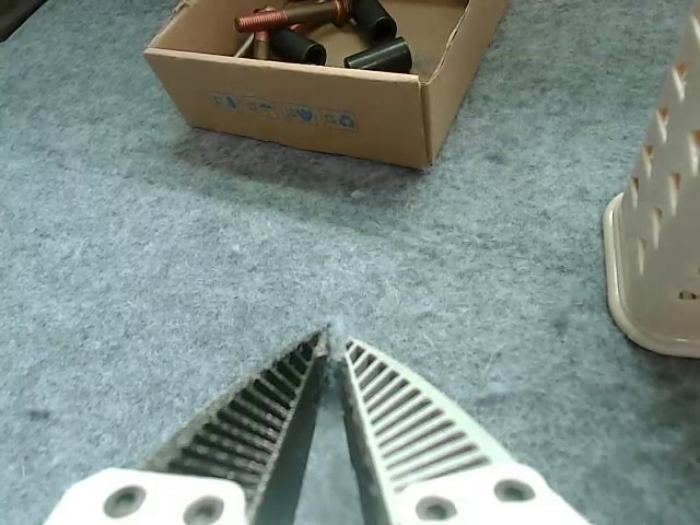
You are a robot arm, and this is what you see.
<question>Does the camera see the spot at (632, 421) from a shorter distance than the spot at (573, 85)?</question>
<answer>Yep</answer>
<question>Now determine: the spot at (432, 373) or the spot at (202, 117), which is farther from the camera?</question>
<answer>The spot at (202, 117)</answer>
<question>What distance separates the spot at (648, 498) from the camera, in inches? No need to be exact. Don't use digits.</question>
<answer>Six inches</answer>
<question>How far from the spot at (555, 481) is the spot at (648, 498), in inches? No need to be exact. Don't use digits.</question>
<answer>One inch</answer>
